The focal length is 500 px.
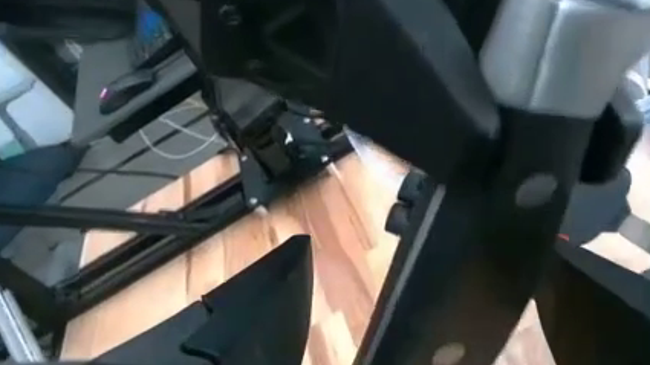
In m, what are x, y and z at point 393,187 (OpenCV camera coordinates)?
(0.081, 0.005, 0.569)

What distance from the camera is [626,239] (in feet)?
1.01

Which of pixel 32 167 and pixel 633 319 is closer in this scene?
pixel 633 319

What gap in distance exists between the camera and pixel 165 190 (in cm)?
84.2

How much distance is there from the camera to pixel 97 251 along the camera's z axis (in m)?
0.78

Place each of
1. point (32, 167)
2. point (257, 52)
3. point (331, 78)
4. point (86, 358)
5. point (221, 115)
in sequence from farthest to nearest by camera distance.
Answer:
point (32, 167) > point (86, 358) > point (221, 115) > point (257, 52) > point (331, 78)

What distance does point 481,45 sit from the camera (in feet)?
0.21

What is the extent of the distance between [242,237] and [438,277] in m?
0.60

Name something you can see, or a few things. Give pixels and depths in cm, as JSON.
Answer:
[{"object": "knife handle", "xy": [473, 258], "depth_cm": 6.9}]

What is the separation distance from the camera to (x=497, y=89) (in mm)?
61

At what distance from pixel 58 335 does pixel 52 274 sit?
3.28 inches

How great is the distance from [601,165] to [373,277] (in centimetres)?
45.1

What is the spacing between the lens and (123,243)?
0.75 metres

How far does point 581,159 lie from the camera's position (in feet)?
0.21

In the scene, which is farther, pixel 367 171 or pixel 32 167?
pixel 32 167

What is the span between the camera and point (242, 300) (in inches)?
2.98

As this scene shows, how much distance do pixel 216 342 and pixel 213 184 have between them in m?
0.73

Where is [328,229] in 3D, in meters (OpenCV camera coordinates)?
(0.006, 0.055, 0.590)
